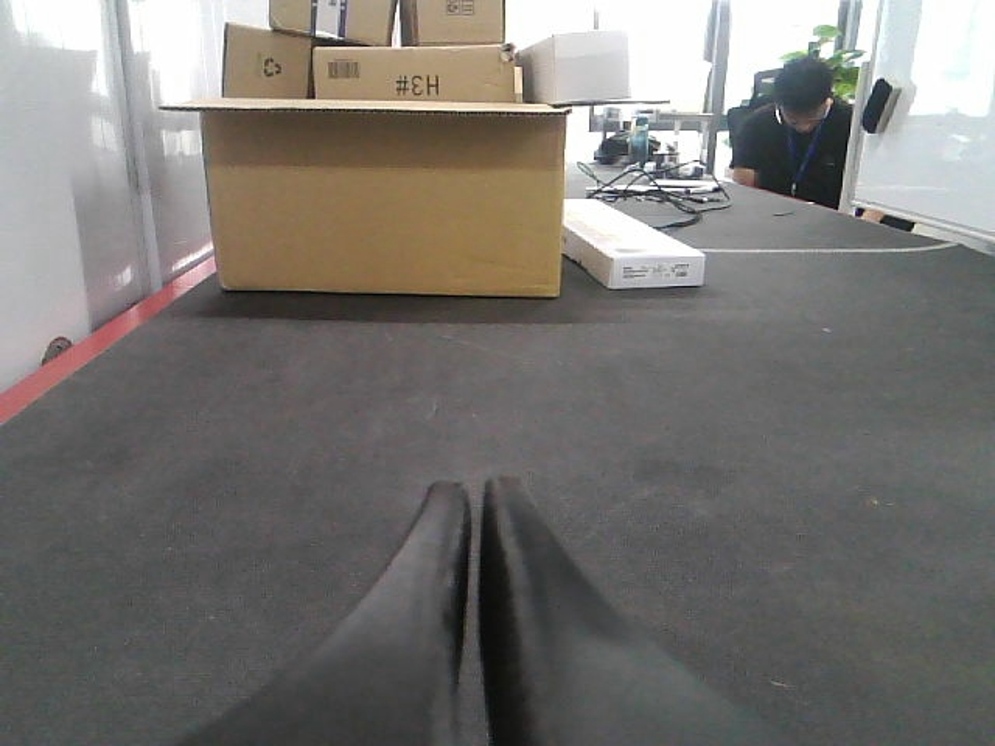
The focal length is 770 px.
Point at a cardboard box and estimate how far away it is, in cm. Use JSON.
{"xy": [423, 198], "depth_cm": 95.2}
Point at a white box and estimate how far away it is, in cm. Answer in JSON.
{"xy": [624, 252], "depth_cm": 107.1}
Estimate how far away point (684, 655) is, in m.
0.366
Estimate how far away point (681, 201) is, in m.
1.919
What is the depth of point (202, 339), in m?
0.821
